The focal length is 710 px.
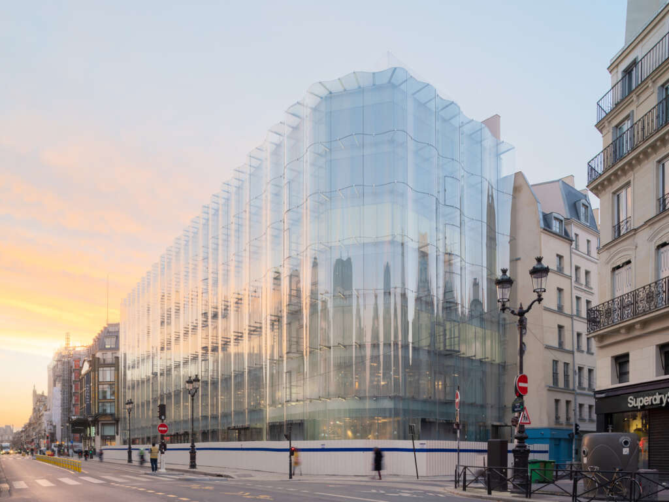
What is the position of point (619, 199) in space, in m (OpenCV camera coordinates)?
(13.06, -2.38, 32.38)

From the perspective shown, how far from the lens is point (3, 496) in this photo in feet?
79.5

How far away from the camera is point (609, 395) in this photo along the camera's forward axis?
31156mm

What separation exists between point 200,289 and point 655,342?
4601 cm

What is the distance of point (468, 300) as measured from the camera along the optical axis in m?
47.8

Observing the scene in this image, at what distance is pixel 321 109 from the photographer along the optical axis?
45188 millimetres

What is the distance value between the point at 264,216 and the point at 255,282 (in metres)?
5.13

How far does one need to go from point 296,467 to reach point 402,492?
58.9 feet

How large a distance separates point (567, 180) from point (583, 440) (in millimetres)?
47843

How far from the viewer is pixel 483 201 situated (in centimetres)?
5088

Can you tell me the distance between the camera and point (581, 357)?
186 feet

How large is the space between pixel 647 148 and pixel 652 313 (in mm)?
6915

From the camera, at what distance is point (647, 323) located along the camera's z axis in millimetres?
28203

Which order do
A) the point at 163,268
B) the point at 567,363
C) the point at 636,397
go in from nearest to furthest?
1. the point at 636,397
2. the point at 567,363
3. the point at 163,268

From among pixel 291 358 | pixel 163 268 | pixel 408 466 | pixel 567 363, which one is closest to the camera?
pixel 408 466

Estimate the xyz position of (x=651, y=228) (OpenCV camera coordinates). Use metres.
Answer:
(12.93, -0.92, 28.83)

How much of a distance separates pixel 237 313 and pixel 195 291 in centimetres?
1162

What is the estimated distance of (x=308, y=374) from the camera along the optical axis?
1732 inches

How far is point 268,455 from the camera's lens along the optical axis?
46.5 metres

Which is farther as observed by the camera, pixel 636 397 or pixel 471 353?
pixel 471 353

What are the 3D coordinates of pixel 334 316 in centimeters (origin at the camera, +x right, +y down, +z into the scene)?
(2, 398, 4281)

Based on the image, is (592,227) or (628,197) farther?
(592,227)
